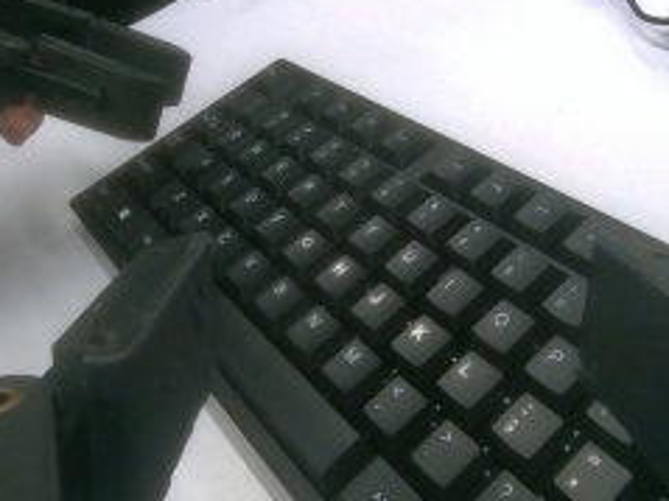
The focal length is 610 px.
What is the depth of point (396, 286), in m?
0.196
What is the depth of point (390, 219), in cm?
21.6
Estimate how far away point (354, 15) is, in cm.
36.9
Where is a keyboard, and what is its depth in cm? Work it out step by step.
Pixel: (404, 256)
Opposite edges: (285, 489), (628, 227)
Size in pixels = sqrt((628 - 285)^2 + (489 - 227)^2) = 432 px
Physical size ≈ 12.7 cm
Depth = focal length * physical size / size in pixels = 610 * 12.7 / 432 = 17.9 cm
